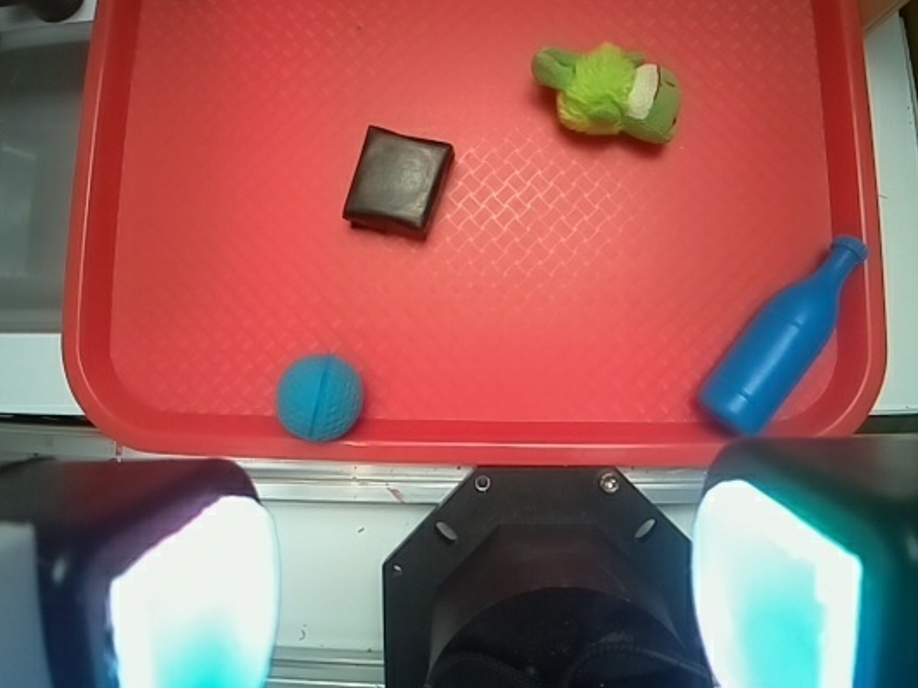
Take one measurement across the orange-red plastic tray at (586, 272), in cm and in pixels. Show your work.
Actual span ≈ 45.6 cm
Edge pixels: (78, 171), (873, 178)
Apparent span = √((873 - 78)² + (178 - 171)²) = 795 px
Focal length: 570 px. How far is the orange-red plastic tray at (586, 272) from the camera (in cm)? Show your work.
Distance from the camera = focal length · actual span / apparent span = 570 · 45.6 / 795 = 32.7 cm
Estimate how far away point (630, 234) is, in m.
0.326
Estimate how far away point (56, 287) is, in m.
0.343
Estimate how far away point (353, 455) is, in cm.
29.8
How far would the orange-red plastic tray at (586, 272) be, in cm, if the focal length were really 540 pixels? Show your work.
Distance from the camera = focal length · actual span / apparent span = 540 · 45.6 / 795 = 31.0 cm
